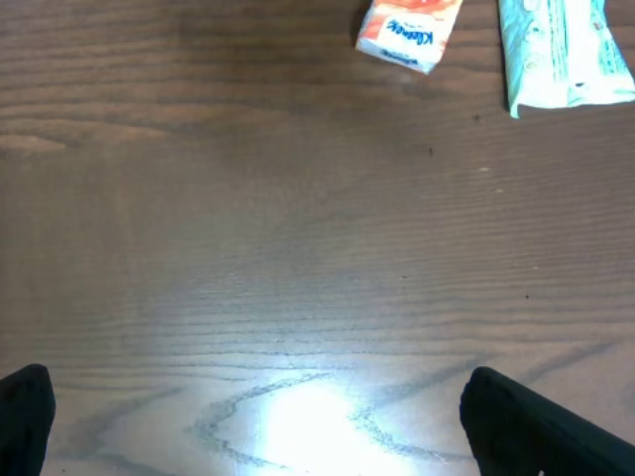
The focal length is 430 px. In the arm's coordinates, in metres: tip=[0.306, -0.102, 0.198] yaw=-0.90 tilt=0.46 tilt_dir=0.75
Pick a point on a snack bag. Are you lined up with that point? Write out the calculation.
Snack bag: pixel (405, 32)
Going straight down, the gripper lands at: (264, 287)
Gap right in the picture: about 0.087 m
Gap up in the picture: about 0.164 m
Picture right, in the arm's axes = (cos(yaw), sin(yaw)) = (cos(-0.90), sin(-0.90)) = (0.622, -0.783)
Picture up, in the arm's axes = (-sin(yaw), cos(yaw)) = (0.783, 0.622)
Move = gap right * picture right + gap up * picture up = 0.087 * (0.622, -0.783) + 0.164 * (0.783, 0.622) = (0.183, 0.034) m
New position = tip + move = (0.306, -0.102) + (0.183, 0.034) = (0.489, -0.068) m
Distance to move = sqrt(0.183^2 + 0.034^2) = 0.186 m
Lined up (within 0.02 m)? 0.186 >= 0.02, so no
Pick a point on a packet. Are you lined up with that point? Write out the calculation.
Packet: pixel (566, 66)
Going straight down, the gripper lands at: (264, 287)
Gap right in the picture: about 0.192 m
Gap up in the picture: about 0.147 m
Picture right, in the arm's axes = (cos(yaw), sin(yaw)) = (cos(-0.90), sin(-0.90)) = (0.622, -0.783)
Picture up, in the arm's axes = (-sin(yaw), cos(yaw)) = (0.783, 0.622)
Move = gap right * picture right + gap up * picture up = 0.192 * (0.622, -0.783) + 0.147 * (0.783, 0.622) = (0.235, -0.059) m
New position = tip + move = (0.306, -0.102) + (0.235, -0.059) = (0.541, -0.161) m
Distance to move = sqrt(0.235^2 + (-0.059)^2) = 0.242 m
Lined up (within 0.02 m)? 0.242 >= 0.02, so no
